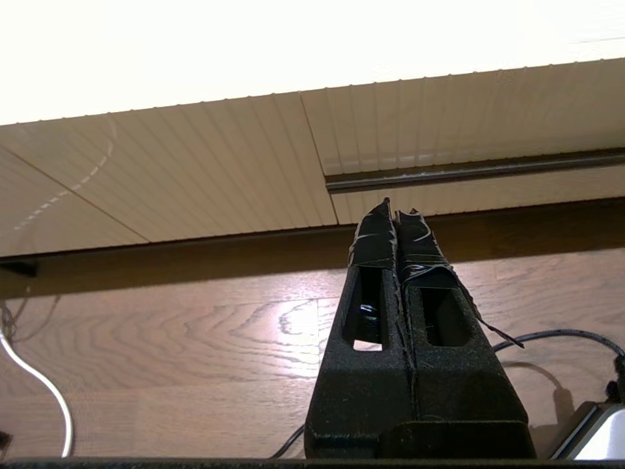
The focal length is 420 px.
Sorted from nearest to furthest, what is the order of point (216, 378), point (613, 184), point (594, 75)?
point (594, 75)
point (613, 184)
point (216, 378)

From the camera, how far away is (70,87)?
0.433 m

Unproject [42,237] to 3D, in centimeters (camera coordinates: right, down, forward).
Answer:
(-41.9, 0.5, 69.7)

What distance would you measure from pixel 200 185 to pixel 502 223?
47.6 centimetres

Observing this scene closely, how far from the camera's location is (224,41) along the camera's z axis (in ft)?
1.371

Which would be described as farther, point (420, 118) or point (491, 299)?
point (491, 299)

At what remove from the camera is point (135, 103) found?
0.413m

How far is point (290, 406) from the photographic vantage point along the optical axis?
0.688 m

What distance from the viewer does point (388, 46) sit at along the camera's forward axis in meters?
0.384

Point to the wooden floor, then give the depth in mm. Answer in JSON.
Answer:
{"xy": [194, 338], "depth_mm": 764}

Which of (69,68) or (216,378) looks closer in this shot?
(69,68)

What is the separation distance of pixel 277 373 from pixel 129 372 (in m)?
0.269

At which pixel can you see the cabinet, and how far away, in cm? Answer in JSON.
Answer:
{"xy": [206, 176], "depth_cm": 53.1}

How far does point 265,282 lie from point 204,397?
21.8 cm

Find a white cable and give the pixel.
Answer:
[38, 376]

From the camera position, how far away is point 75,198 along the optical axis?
57.8 cm

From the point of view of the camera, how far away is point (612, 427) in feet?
1.252

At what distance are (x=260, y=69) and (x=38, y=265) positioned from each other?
720mm

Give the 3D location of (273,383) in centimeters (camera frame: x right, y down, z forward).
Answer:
(-6.3, 24.9, 70.7)

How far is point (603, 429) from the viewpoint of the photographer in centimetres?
38.4
